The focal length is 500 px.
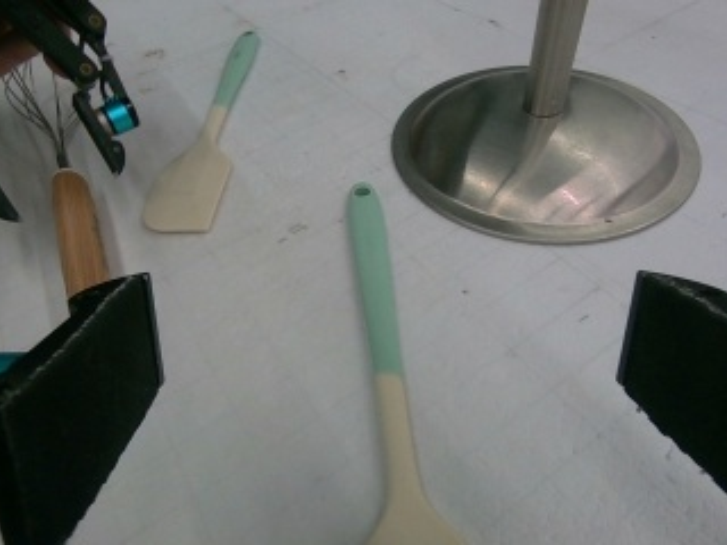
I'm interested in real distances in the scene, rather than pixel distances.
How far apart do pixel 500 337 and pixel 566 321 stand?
0.026 m

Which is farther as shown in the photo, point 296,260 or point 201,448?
point 296,260

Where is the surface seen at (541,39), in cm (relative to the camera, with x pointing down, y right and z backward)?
(-10.3, 7.8, -22.1)

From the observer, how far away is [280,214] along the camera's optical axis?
24.1 cm

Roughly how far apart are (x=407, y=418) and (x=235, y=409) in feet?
0.201

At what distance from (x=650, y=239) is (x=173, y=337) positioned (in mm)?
202

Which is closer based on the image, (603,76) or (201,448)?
(201,448)

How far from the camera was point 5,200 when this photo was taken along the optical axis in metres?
0.207

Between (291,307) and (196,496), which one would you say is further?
(291,307)

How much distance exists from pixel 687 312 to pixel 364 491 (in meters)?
0.111

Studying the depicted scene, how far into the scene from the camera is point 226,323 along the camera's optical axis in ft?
0.657

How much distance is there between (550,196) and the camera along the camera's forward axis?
22.6 cm

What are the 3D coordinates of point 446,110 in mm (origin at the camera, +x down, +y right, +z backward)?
(-90, 45, -275)

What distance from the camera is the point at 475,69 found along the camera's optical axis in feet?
1.031

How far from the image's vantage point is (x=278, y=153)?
10.79 inches

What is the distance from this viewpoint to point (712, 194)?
8.96 inches

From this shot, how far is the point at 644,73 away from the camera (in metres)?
0.296
